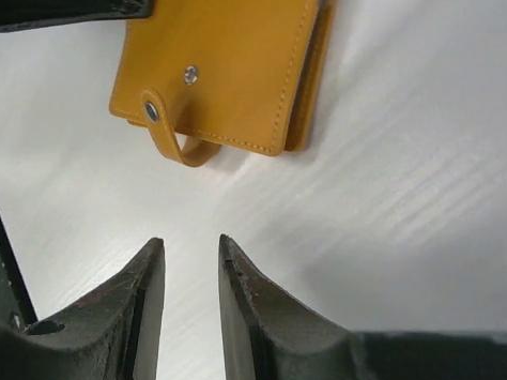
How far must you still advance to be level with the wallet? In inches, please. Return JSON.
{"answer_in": 2.7}

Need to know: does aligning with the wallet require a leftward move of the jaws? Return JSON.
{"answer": false}

